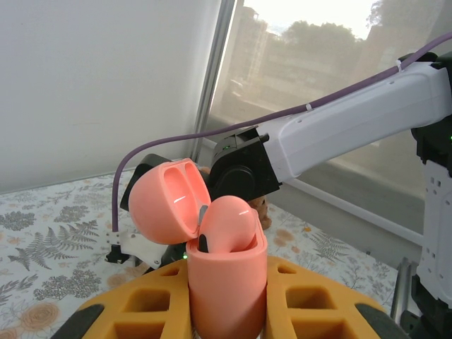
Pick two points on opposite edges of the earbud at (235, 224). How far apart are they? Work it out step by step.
Actual span ≈ 1.5 cm
Edge pixels: (200, 224), (258, 224)
Span in pixels = 258 - 200 = 58 px
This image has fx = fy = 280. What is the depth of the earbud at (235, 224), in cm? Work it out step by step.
Distance from the camera = focal length · actual span / span in pixels = 280 · 1.5 / 58 = 7.2 cm
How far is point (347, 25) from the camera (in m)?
0.736
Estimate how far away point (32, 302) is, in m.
0.370
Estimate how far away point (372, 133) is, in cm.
27.4
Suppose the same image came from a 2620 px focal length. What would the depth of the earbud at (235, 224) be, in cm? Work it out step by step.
Distance from the camera = focal length · actual span / span in pixels = 2620 · 1.5 / 58 = 67.8 cm
